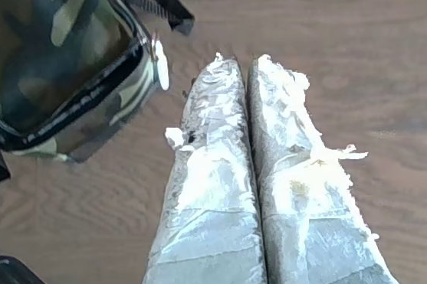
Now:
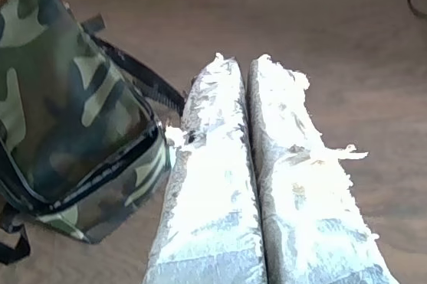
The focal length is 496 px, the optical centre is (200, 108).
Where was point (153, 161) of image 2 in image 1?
[139, 81]
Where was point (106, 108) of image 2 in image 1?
[79, 23]
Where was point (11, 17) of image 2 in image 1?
out of view
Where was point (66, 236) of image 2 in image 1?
[48, 159]
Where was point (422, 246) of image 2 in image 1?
out of view
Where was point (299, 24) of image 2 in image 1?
out of view
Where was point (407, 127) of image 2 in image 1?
out of view
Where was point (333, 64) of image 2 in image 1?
out of view
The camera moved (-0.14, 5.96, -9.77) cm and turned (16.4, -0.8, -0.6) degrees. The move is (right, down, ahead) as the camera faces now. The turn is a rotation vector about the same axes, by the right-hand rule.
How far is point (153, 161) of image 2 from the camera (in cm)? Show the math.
In image 1: (139, 81)
Lens distortion: small
Without the rotation = (139, 81) rotated by (-16.4, 0.8, 0.6) degrees = (144, 224)
Parallax in y = 224 - 161 = 63 px
Pixels from centre = 224 - 108 = 116 px
Depth = (focal length * move down - pixels from centre * move ahead) / parallax = (496 * 5.96 - 116 * (-9.77)) / 63 = (2956.16 - (-1133.32)) / 63 = 4089.48 / 63 = 64.9 cm
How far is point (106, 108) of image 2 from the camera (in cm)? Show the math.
In image 1: (79, 23)
Lens distortion: small
Without the rotation = (79, 23) rotated by (-16.4, 0.8, 0.6) degrees = (87, 165)
Parallax in y = 165 - 108 = 57 px
Pixels from centre = 165 - 108 = 57 px
Depth = (focal length * move down - pixels from centre * move ahead) / parallax = (496 * 5.96 - 57 * (-9.77)) / 57 = (2956.16 - (-556.89)) / 57 = 3513.05 / 57 = 61.6 cm
